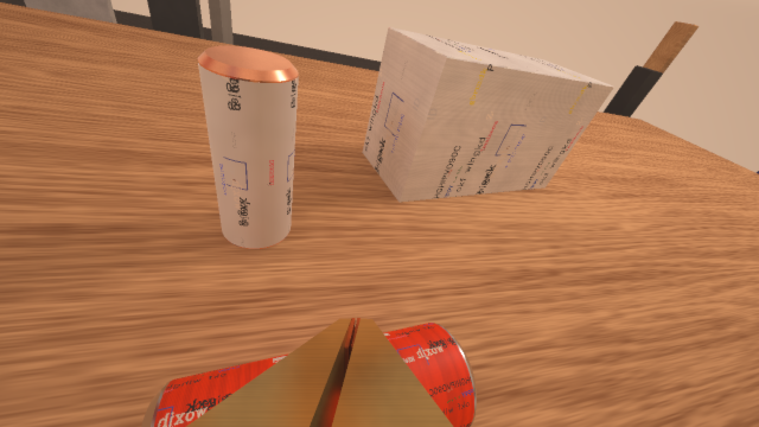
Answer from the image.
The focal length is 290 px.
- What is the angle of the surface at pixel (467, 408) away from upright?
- 35°.
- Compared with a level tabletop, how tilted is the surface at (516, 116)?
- 90°.
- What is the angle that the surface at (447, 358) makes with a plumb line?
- 85°.
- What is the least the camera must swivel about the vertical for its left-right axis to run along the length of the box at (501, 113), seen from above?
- 25°.
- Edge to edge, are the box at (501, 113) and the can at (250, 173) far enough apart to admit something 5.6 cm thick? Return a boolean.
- True
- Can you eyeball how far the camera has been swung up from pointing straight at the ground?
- 53°.
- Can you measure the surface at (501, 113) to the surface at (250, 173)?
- 25.0 cm.
